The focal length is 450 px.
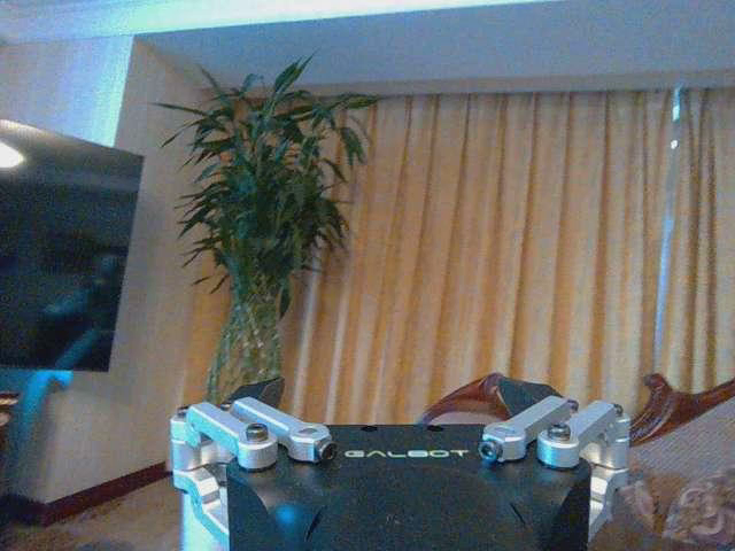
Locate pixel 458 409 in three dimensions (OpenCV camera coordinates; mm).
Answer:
(350, 501, 1769)

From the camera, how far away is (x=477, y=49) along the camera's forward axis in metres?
1.971

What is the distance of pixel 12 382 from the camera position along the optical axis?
187.2cm

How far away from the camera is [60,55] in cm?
227.4

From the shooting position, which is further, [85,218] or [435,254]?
[435,254]

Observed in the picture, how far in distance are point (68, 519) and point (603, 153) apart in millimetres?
3068

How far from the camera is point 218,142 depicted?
1.922 meters

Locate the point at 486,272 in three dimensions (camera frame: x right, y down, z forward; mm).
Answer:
(601, -45, 2327)

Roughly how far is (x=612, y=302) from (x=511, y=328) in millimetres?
484

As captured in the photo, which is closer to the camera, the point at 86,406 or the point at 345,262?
the point at 86,406

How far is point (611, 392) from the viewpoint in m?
2.077

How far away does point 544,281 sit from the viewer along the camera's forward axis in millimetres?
2245

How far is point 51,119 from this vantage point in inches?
87.94

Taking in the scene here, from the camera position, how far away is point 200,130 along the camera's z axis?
7.021 ft

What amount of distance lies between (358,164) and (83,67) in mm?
1459

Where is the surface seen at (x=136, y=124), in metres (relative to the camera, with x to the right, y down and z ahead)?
(-1.153, -0.776, 2.218)

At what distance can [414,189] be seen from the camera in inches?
98.25

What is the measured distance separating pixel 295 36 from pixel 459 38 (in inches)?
28.75

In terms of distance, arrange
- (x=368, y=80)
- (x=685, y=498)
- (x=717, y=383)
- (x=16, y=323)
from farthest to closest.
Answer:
(x=368, y=80), (x=717, y=383), (x=16, y=323), (x=685, y=498)

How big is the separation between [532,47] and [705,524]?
1818 mm

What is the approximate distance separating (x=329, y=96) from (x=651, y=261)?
1.874 meters

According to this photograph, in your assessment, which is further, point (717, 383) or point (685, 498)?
point (717, 383)

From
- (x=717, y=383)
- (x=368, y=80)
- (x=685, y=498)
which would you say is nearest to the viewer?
(x=685, y=498)
